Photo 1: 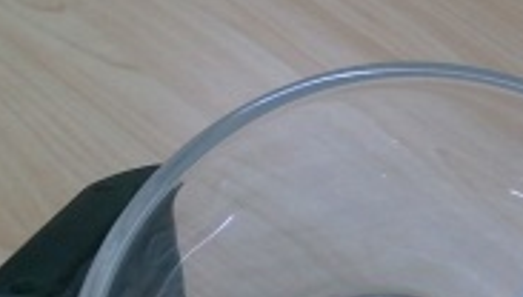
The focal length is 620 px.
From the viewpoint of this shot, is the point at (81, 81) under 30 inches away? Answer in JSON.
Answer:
{"answer": true}
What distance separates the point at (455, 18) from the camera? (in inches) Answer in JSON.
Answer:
{"answer_in": 13.9}
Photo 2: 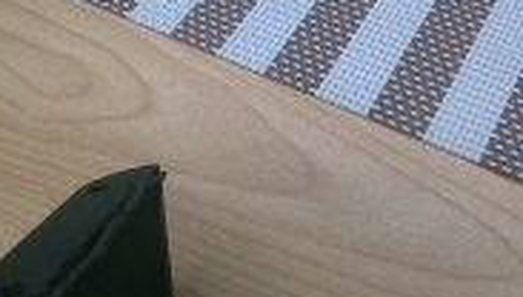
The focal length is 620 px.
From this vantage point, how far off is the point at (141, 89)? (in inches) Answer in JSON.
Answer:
{"answer_in": 5.0}
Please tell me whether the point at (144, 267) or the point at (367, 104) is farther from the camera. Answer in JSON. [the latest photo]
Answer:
{"answer": "point at (367, 104)"}
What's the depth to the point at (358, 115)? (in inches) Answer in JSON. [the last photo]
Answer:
{"answer_in": 4.6}
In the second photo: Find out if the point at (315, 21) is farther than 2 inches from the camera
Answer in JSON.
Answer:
{"answer": true}
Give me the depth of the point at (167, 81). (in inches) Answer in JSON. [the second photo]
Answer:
{"answer_in": 5.0}
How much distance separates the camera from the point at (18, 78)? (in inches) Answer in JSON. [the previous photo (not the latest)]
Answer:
{"answer_in": 13.6}
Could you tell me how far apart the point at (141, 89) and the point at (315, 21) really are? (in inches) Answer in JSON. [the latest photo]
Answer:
{"answer_in": 1.5}
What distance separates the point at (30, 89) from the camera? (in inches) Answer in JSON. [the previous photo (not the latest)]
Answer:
{"answer_in": 13.5}
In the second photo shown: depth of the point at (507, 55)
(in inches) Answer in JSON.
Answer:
{"answer_in": 4.7}
